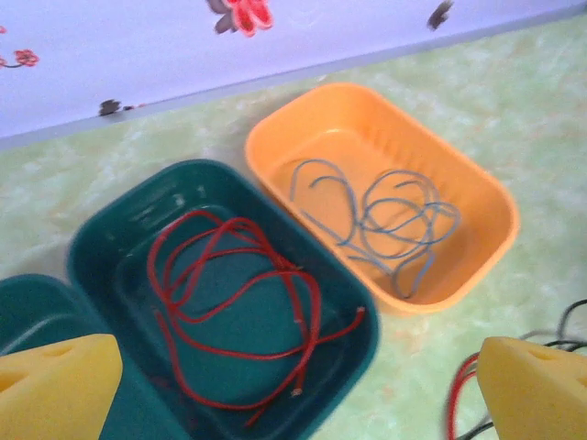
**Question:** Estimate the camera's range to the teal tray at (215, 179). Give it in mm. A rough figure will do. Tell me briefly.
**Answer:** 349 millimetres, roughly.

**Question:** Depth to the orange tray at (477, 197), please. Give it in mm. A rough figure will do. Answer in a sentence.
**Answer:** The camera is 347 millimetres from the orange tray at (477, 197).

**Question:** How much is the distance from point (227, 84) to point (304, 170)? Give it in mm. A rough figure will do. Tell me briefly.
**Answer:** ~194 millimetres

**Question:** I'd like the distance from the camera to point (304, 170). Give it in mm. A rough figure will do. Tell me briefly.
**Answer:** 408 millimetres from the camera.

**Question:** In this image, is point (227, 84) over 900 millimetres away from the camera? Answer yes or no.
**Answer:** No.

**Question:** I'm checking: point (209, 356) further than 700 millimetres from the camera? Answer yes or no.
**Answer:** No.

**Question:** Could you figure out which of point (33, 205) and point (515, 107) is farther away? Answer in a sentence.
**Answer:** I think point (515, 107).

